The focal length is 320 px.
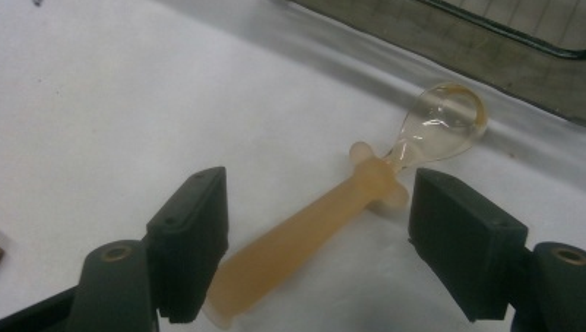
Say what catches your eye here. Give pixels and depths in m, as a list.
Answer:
- small spoon [317, 225]: 0.115 m

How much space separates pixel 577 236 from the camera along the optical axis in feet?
0.38

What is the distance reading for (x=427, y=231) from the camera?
0.09m

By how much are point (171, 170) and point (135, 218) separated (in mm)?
24

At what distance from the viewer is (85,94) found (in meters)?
0.14

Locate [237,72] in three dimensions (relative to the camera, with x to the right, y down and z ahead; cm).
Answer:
(-2.4, -4.0, 13.6)

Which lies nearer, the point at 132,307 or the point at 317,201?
the point at 132,307

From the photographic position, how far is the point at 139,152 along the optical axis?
0.13 meters

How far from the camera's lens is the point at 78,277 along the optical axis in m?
0.12

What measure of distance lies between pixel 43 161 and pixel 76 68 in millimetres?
44

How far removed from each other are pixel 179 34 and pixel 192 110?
0.04 metres

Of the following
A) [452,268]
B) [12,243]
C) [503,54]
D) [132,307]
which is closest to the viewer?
[132,307]

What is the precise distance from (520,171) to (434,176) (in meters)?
0.06

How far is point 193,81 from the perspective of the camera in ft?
0.45

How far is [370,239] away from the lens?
0.12 m

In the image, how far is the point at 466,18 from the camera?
0.326 ft

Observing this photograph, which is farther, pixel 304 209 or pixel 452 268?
pixel 304 209

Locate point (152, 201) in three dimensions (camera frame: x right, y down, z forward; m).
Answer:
(-0.057, 0.014, 0.129)
